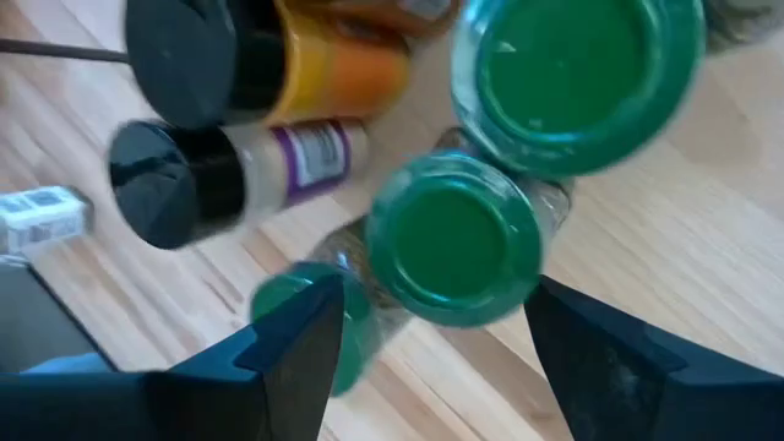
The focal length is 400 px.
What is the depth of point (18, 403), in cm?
3.5
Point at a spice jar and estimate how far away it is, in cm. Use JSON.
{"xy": [208, 179], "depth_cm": 13.2}
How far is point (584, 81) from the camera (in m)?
0.074
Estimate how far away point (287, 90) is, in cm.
13.5
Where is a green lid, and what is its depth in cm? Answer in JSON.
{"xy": [456, 252], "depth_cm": 9.5}
